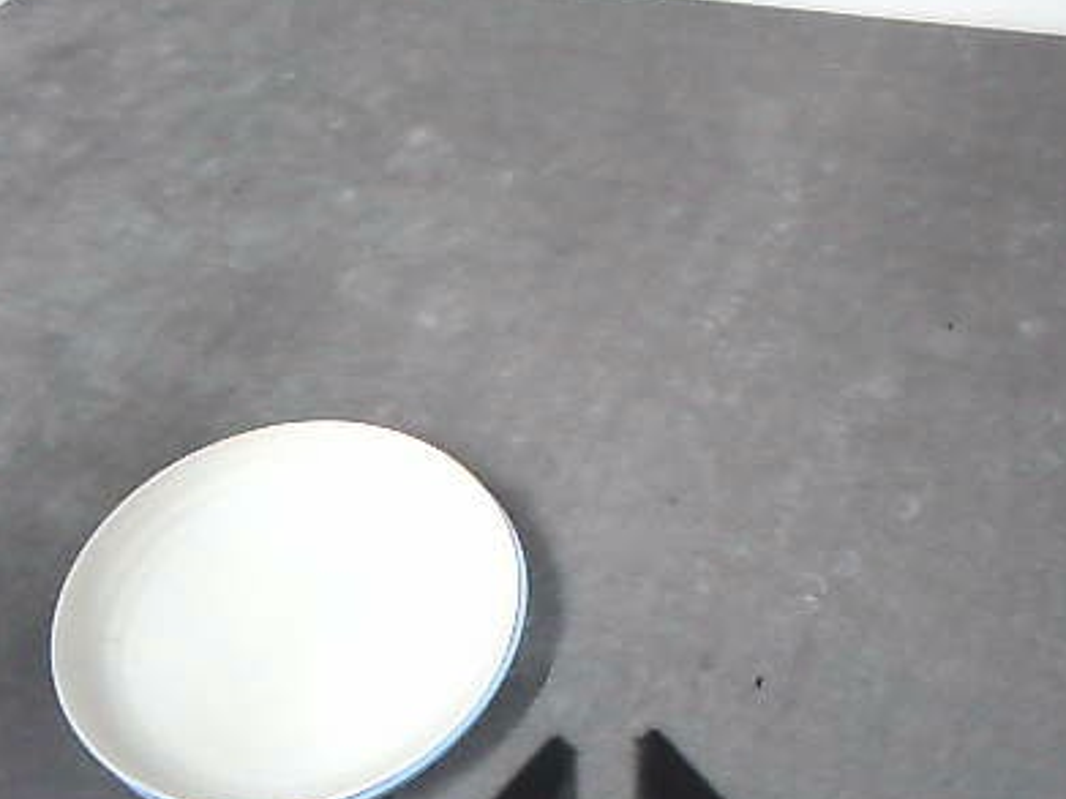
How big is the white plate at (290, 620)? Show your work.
Actual size ~ 19.9 cm
Opposite edges: (101, 763), (479, 480)
Size in the image = sqrt((479 - 101)**2 + (763 - 480)**2) = 472 px
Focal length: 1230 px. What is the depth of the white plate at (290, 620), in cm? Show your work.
Distance = focal length * actual size / size in the image = 1230 * 19.9 / 472 = 51.9 cm
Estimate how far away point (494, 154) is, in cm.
78.5
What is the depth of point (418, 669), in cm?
53.2
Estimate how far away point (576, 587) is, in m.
0.564
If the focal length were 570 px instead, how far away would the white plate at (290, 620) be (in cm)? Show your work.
Distance = focal length * actual size / size in the image = 570 * 19.9 / 472 = 24.0 cm
